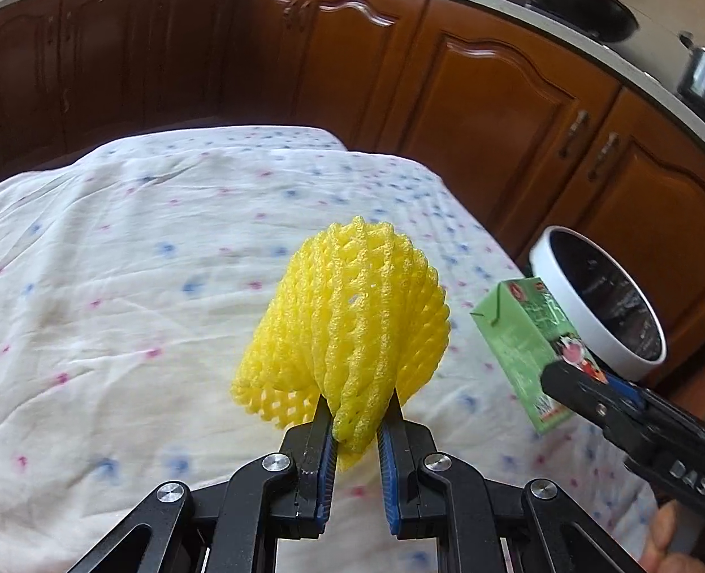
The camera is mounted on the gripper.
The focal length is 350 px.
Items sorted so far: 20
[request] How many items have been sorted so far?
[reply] 20 items
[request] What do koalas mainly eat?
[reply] Koalas mainly eat eucalyptus leaves.
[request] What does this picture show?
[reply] A gripper holds a piece of foam netting above a cloth-covered surface in a kitchen, while another gripper at the right holds a small carton near a bin.
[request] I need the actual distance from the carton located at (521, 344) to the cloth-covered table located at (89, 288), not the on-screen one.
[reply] 26.3 cm
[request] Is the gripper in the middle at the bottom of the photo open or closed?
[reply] It is closed on the netting it is holding.
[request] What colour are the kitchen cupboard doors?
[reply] Reddish brown
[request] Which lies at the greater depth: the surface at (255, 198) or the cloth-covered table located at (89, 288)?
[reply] The surface at (255, 198)
